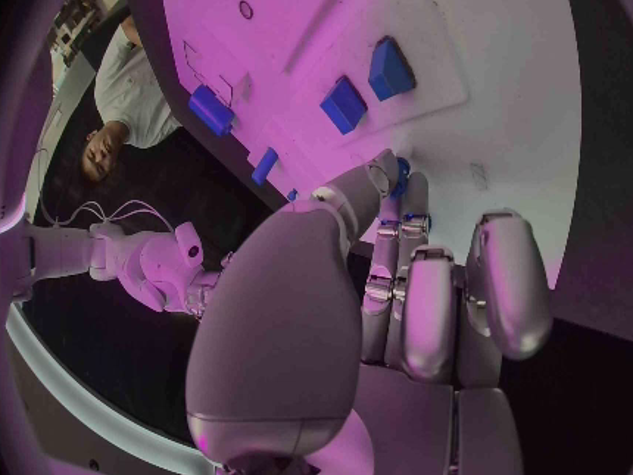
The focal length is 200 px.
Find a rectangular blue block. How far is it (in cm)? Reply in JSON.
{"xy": [343, 103], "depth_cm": 10.3}
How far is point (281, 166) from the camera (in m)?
0.261
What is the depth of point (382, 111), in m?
0.109
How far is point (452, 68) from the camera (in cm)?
7.0
